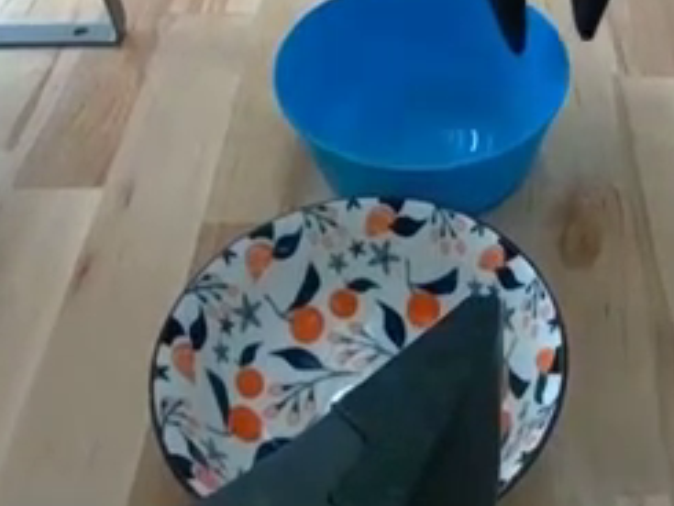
[request] Camera-wise, the surface at column 510, row 292 or the surface at column 416, row 122, which is closer?
[reply] The surface at column 510, row 292 is closer.
[request] Who is nearer to the camera, the floral mini bowl at column 356, row 350 or the surface at column 378, row 474?
[reply] That would be the surface at column 378, row 474.
[request] distance camera the surface at column 579, row 411
[reply] I'd say 12.1 in.
[request] How far away from the viewer does the surface at column 188, row 331 sit?
[reply] The camera is 11.4 in from the surface at column 188, row 331.
[request] Find the distance between the surface at column 524, row 221 and the camera.
[reply] Around 14.3 in.
[request] What's the depth of the surface at column 207, row 446 in this frame?
[reply] It's about 10.9 in away.
